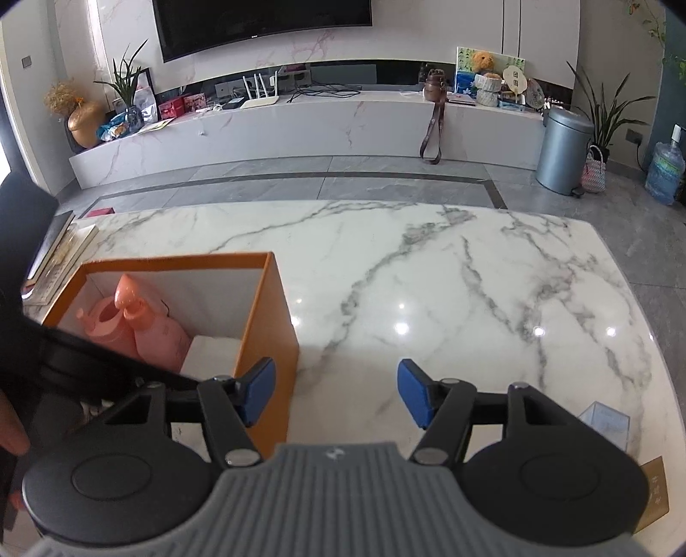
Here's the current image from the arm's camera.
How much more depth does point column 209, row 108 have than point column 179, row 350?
Approximately 1.24 meters
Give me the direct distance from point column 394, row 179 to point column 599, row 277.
Approximately 1.08 meters
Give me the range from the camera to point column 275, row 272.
Approximately 0.22 meters
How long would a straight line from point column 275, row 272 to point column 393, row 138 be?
Approximately 1.41 meters
